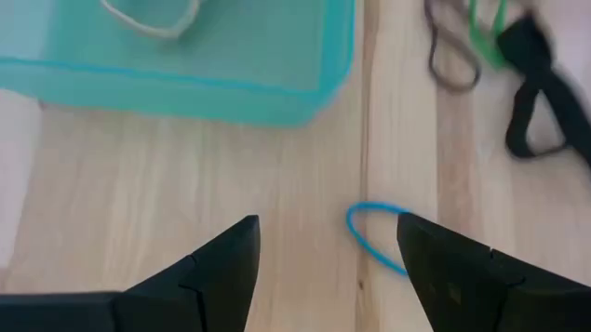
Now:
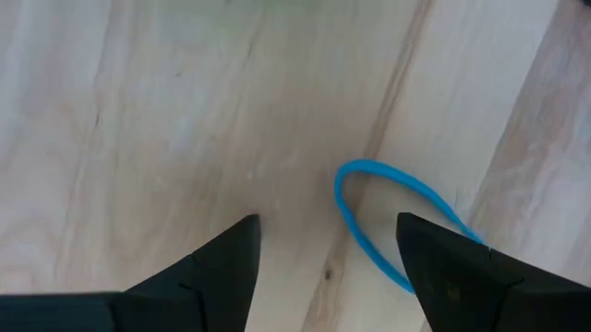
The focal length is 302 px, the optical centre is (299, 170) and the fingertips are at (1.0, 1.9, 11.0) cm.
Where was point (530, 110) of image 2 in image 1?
[447, 149]
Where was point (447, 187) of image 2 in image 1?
[417, 206]
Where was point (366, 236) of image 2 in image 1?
[377, 251]
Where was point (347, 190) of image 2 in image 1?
[356, 225]
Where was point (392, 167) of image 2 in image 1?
[379, 202]
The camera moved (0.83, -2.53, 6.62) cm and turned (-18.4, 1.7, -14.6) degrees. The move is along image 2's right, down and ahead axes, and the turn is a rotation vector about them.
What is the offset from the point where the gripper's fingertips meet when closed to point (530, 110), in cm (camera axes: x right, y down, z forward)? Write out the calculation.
Same point in image 1: (447, 149)
Lens distortion: small
Corrected for the turn = (447, 149) rotated by (18.4, -1.7, 14.6) degrees = (457, 88)
Shift in x = 457 − 530 = -73 px
Pixels from centre = 457 − 299 = 158 px
Depth = (focal length × move right − pixels from centre × move ahead) / shift = (302 × 0.83 − 158 × 6.62) / (-73) = (250.66 − 1045.96) / (-73) = -795.3 / (-73) = 10.9 cm
Right of the camera ≈ 8.5 cm
Down from the camera ≈ -2.2 cm
From the fingertips = (right, down, depth) − fingertips = (8.5, -2.2, 10.9) − (1.0, 1.9, 11.0) = (7.5, -4.1, -0.1) cm
Between the fingers? no
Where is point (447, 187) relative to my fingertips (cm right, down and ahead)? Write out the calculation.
Same point in image 1: (417, 206)
Lens distortion: small
Corrected for the turn = (417, 206) rotated by (18.4, -1.7, 14.6) degrees = (406, 137)
Shift in y = 137 − 187 = -50 px
Pixels from centre = 137 − 170 = -33 px
Depth = (focal length × move down − pixels from centre × move ahead) / shift = (302 × (-2.53) − (-33) × 6.62) / (-50) = (-764.06 − (-218.46)) / (-50) = -545.6 / (-50) = 10.9 cm
Right of the camera = (x − centre x) × depth / focal length = (447 − 299) × 10.9 / 302 = 5.3 cm
Down from the camera = (y − centre y) × depth / focal length = (187 − 170) × 10.9 / 302 = 0.6 cm
From the fingertips = (right, down, depth) − fingertips = (5.3, 0.6, 10.9) − (1.0, 1.9, 11.0) = (4.3, -1.3, -0.1) cm
Between the fingers? maybe
